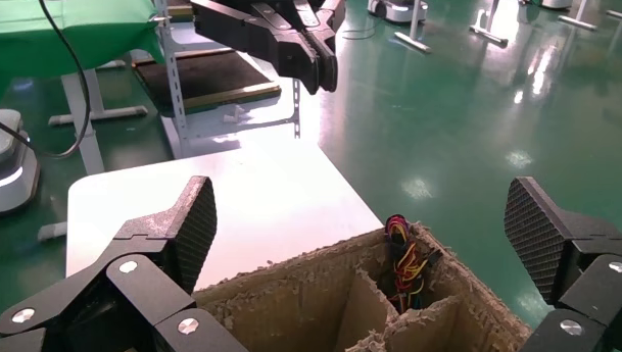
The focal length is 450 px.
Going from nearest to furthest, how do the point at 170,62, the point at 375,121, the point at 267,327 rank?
the point at 267,327 < the point at 170,62 < the point at 375,121

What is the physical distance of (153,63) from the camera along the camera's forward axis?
7.199 ft

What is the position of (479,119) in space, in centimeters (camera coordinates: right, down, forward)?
(112.8, -37.6, 291.6)

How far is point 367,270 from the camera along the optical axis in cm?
49.7

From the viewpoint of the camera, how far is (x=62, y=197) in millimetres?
2035

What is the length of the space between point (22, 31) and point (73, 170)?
1070 mm

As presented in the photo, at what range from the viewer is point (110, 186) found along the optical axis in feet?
3.345

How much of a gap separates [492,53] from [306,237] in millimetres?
3806

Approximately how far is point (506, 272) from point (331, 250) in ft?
5.093

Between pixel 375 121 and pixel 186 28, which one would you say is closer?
pixel 186 28

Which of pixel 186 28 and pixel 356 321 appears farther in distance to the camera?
pixel 186 28

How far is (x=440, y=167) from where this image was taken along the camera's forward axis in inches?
95.80

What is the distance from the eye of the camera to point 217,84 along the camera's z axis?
202.3 cm

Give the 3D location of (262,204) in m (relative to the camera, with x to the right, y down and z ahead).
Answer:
(-0.103, 0.061, 0.976)

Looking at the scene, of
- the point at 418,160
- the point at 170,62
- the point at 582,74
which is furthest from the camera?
the point at 582,74

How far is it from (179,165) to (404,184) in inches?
56.91

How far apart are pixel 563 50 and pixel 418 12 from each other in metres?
1.481

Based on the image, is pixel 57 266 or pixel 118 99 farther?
pixel 118 99

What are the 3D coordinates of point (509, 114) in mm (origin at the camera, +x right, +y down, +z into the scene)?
(1377, -425, 3012)

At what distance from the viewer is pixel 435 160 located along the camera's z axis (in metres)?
2.486

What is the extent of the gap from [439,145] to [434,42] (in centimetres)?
206.8

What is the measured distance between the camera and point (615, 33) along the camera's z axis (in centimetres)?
483.2

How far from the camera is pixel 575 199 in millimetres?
2276
